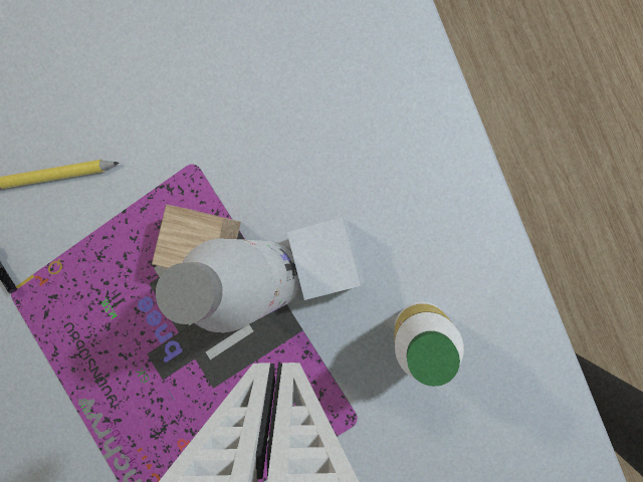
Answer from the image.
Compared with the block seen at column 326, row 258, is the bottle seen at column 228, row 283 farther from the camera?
Nope.

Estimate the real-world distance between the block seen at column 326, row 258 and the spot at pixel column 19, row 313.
29 cm.

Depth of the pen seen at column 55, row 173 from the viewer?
45 cm.

